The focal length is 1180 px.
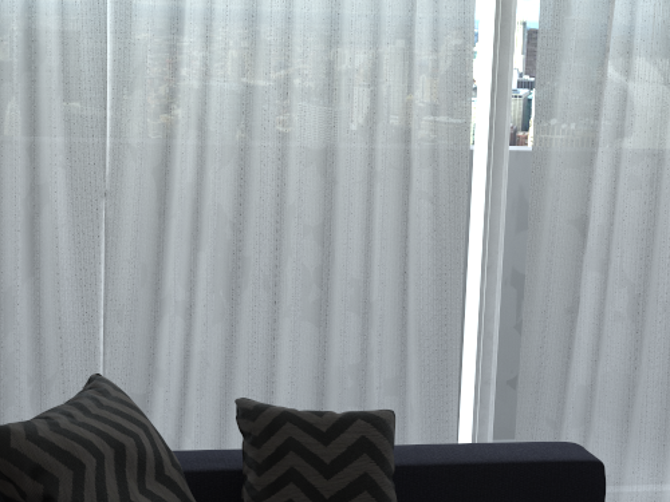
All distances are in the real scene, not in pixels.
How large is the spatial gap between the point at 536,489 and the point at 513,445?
14cm

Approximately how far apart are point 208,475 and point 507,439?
1.40 m

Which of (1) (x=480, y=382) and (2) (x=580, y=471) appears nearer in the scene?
(2) (x=580, y=471)

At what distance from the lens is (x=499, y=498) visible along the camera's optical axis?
10.3 ft

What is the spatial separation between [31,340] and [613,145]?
73.4 inches

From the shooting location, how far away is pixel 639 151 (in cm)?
376

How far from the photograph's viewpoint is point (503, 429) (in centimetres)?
402

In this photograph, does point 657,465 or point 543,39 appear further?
point 657,465

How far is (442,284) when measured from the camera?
3.71 m

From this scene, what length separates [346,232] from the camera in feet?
12.0

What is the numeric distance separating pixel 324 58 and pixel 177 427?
1.19 m

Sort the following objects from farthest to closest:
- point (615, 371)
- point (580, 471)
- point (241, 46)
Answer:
point (615, 371)
point (241, 46)
point (580, 471)

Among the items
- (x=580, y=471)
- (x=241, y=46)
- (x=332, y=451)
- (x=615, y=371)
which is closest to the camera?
(x=332, y=451)

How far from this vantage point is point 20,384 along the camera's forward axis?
11.4 feet

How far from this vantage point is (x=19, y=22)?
3301 mm

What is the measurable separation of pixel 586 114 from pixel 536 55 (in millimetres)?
312

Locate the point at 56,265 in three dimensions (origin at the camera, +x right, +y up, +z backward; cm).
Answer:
(-82, -4, -344)

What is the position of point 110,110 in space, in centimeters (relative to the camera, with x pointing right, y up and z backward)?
(-65, 41, -338)

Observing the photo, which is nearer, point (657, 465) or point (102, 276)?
point (102, 276)

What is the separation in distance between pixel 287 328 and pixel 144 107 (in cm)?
80

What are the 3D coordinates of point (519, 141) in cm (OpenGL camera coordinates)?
(59, 36, -388)

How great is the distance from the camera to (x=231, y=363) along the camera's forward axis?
355 cm

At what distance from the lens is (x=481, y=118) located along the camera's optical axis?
3773 mm
